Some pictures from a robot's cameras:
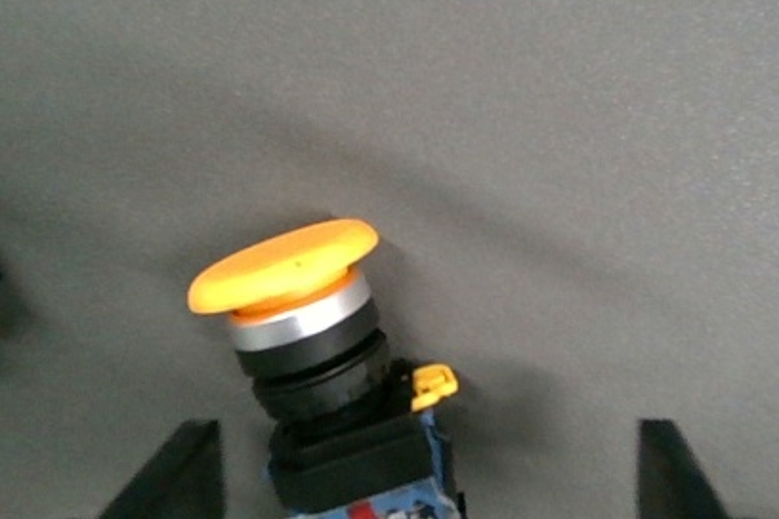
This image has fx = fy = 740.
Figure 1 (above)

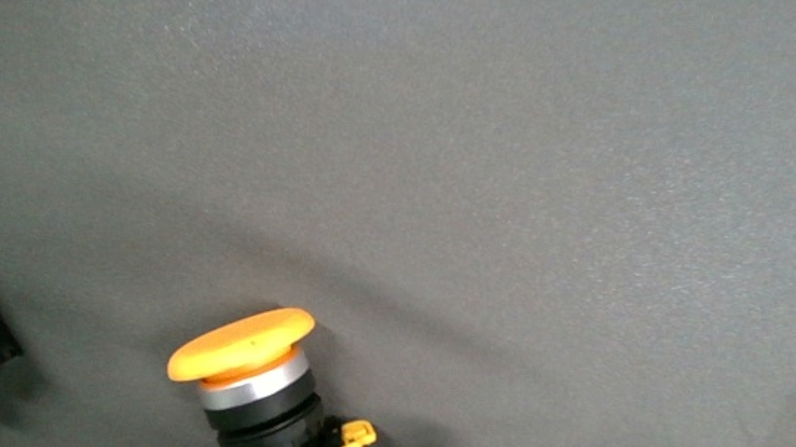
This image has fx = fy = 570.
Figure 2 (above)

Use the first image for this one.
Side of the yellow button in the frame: left.
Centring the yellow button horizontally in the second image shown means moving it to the right.
